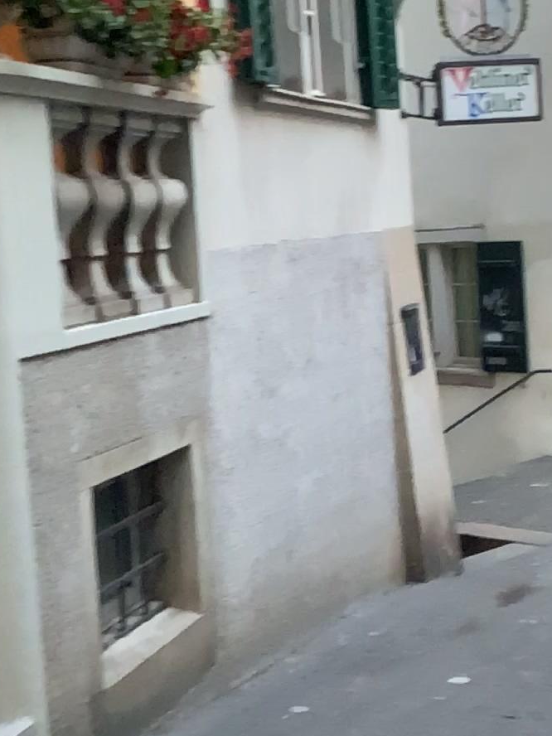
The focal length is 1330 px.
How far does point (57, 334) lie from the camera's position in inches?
173

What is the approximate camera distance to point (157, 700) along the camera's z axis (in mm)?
4973

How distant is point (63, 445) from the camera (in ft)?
14.6

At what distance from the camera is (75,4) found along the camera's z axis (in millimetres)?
4367

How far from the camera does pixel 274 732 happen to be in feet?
15.7

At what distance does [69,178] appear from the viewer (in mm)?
4772

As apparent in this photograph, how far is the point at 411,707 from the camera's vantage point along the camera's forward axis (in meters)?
5.02
